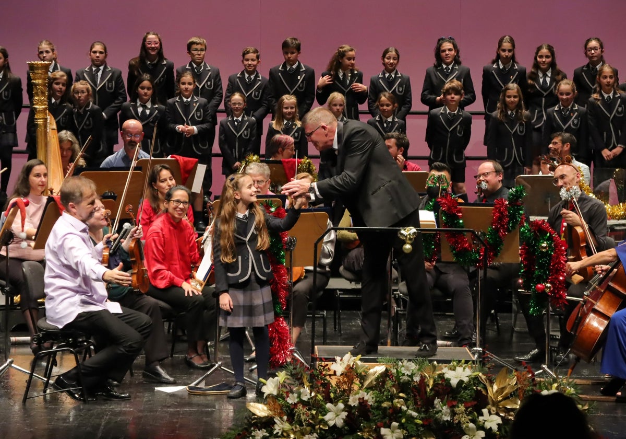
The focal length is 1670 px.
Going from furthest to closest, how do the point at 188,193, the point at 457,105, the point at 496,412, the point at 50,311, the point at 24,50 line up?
the point at 24,50
the point at 457,105
the point at 188,193
the point at 50,311
the point at 496,412

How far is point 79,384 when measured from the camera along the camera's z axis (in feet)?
35.0

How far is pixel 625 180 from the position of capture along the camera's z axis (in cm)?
1607

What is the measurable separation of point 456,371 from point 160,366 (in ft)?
15.6

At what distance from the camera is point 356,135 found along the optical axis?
9.64m

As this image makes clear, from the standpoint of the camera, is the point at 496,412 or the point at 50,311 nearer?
the point at 496,412

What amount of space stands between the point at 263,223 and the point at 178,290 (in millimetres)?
1570

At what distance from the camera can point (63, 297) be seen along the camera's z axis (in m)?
10.2

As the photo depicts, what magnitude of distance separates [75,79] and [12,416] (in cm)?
861

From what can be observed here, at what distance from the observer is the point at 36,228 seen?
42.2 ft

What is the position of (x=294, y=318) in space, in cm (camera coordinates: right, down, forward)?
(-14, 75, 1266)

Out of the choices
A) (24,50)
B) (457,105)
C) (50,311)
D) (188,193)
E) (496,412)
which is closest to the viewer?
(496,412)

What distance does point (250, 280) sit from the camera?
34.8 ft

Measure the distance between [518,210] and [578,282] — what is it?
2.37ft

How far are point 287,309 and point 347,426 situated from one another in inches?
223

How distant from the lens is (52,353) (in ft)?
34.0

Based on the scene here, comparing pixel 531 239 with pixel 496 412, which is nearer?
pixel 496 412

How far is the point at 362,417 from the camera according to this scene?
24.7 feet

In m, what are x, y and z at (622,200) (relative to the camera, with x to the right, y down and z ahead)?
(2.96, -0.18, 15.98)

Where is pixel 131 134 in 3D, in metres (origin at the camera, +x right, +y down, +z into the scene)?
(-1.63, -0.76, 15.01)

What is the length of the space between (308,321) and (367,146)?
539cm

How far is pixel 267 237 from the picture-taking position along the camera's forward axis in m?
10.7

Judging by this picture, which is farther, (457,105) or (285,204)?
(457,105)
